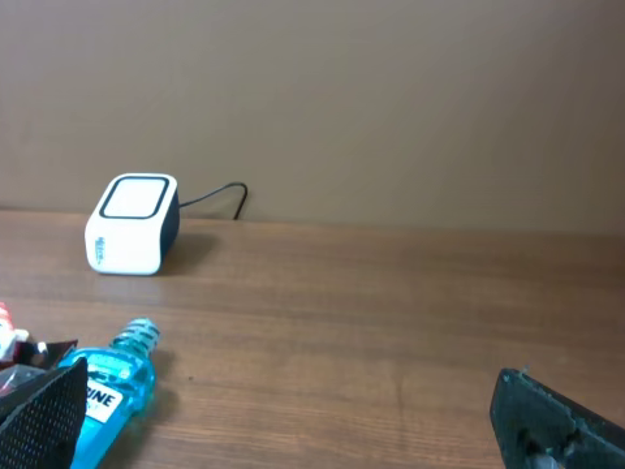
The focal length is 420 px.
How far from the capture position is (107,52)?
54.7 cm

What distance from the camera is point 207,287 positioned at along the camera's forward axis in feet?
1.544

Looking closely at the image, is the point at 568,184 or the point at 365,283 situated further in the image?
the point at 568,184

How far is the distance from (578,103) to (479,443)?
45.5 centimetres

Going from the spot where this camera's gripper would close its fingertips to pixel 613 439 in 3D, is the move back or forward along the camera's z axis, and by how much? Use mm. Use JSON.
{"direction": "back", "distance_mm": 29}

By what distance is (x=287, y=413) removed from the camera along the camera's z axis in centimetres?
31.8

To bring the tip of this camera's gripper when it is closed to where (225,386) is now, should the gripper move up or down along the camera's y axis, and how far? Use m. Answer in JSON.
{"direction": "down", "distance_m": 0.089}

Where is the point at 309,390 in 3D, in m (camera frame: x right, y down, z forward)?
(-0.003, 0.125, 0.339)

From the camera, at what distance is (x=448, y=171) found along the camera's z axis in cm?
59.8

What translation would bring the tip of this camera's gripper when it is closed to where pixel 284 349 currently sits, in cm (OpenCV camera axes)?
(-2.0, 7.0, 28.7)

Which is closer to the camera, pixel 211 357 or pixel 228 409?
pixel 228 409

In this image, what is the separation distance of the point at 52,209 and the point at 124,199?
9.76 inches

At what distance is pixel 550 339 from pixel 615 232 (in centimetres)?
31.6

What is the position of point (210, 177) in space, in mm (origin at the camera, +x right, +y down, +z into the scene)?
(-152, -84, 620)

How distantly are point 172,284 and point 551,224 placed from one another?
53.1cm

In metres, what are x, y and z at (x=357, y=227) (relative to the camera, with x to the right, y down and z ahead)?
(0.065, -0.010, 0.628)

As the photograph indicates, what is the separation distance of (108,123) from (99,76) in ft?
0.210

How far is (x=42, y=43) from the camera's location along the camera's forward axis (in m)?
0.545

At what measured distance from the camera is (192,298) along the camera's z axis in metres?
0.448

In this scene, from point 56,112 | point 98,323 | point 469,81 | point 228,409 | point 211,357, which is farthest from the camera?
point 56,112

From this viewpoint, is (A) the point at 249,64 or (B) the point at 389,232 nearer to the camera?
(A) the point at 249,64

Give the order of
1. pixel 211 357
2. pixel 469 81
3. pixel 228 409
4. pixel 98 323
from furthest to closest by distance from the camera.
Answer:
pixel 469 81, pixel 98 323, pixel 211 357, pixel 228 409

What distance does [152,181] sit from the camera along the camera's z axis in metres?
0.530

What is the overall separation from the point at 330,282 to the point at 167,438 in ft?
0.813

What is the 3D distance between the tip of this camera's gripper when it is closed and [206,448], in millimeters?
233

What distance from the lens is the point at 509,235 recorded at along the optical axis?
619 mm

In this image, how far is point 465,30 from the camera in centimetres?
51.7
